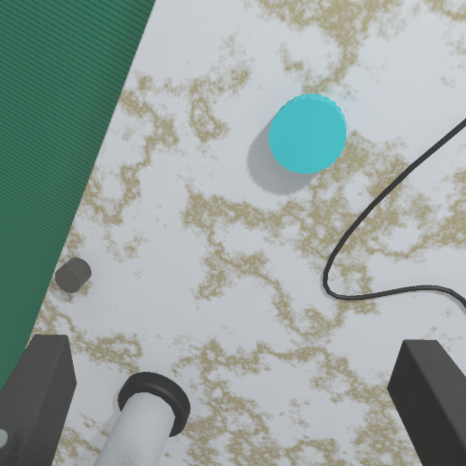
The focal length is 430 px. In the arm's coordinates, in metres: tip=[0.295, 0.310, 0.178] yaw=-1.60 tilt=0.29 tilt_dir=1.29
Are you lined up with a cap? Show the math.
Cap: at (308, 134)
Where the gripper would land: (300, 146)
Offset right in the image ≈ 0.005 m
Offset up in the image ≈ 0.009 m
Image right, in the arm's axes = (cos(yaw), sin(yaw)) = (cos(-1.60), sin(-1.60)) = (-0.029, -1.000)
Image up, in the arm's axes = (-sin(yaw), cos(yaw)) = (1.000, -0.029)
Move = offset right × image right + offset up × image up = 0.005 × (-0.029, -1.000) + 0.009 × (1.000, -0.029) = (0.009, -0.005) m
Goal = tip + move = (0.295, 0.310) + (0.009, -0.005) = (0.304, 0.305) m
Distance to move = √(0.009² + (-0.005)²) = 0.010 m
Lined up (within 0.02 m)? 0.010 < 0.02, so yes
